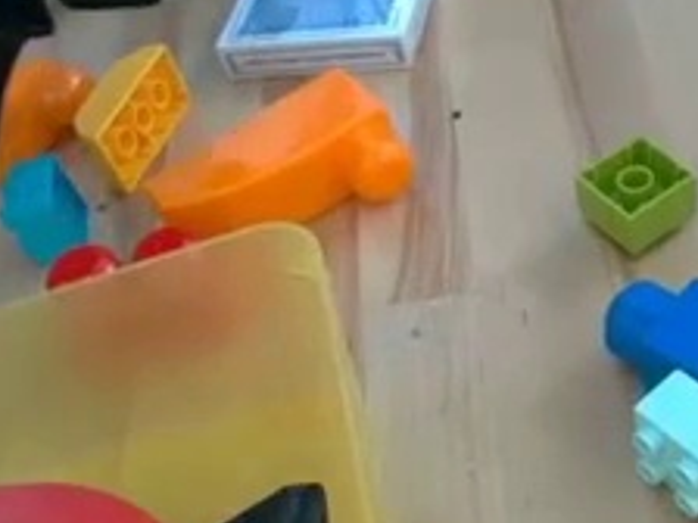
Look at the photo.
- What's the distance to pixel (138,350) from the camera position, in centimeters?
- I'd say 35.7 cm.
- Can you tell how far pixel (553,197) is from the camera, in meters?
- It's roughly 0.399 m from the lens.
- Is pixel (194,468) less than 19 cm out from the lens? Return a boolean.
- false
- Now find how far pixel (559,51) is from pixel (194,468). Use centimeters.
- That's roughly 24.6 cm.
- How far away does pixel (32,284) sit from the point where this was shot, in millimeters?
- That's 447 mm.
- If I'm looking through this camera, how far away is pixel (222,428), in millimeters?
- 366 mm.
